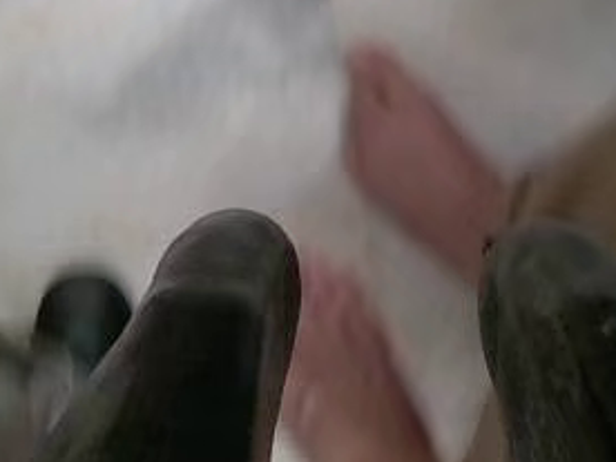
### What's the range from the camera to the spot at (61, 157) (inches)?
Approx. 24.4 in

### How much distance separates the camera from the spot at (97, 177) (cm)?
Approx. 61.8 cm

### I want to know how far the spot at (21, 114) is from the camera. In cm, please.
Approx. 61.3 cm

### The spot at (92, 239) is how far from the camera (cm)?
Approx. 62.1 cm

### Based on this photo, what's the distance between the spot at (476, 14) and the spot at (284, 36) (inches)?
Approx. 5.4 in

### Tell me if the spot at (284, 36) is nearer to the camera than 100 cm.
Yes

